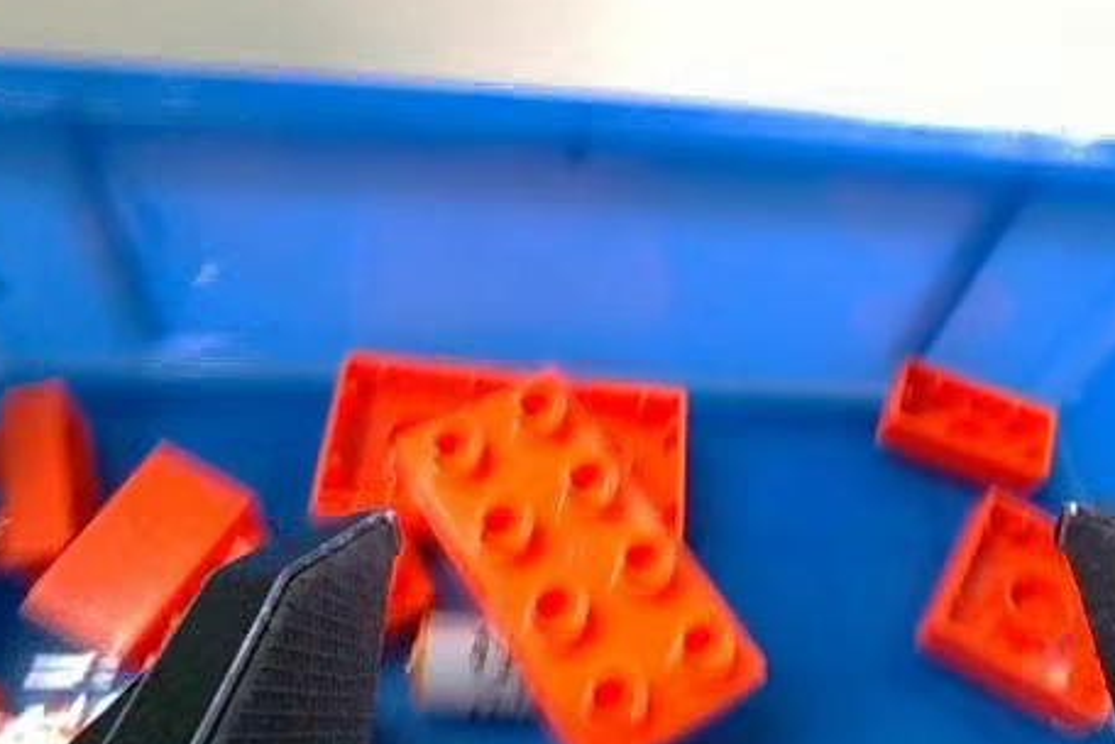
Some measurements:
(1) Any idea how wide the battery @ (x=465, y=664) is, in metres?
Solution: 0.016 m.
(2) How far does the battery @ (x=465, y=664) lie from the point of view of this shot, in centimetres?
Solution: 14.7 cm.
